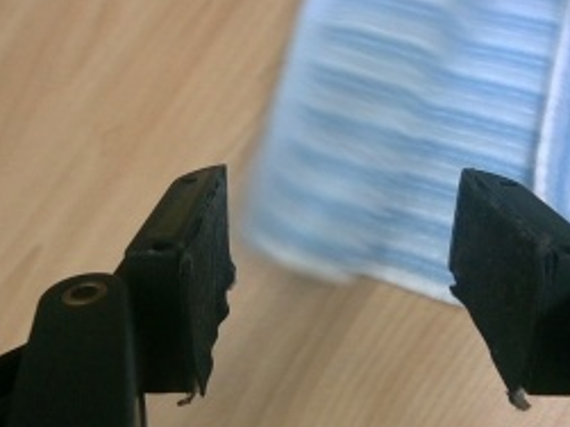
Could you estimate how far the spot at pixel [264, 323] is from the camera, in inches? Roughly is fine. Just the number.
10
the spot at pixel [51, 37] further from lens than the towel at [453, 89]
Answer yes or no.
Yes.
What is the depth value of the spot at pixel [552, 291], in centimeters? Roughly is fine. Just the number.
7
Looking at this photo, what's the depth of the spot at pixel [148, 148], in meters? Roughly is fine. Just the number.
0.28
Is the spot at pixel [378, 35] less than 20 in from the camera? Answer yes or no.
Yes.
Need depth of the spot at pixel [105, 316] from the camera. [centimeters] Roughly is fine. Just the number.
7
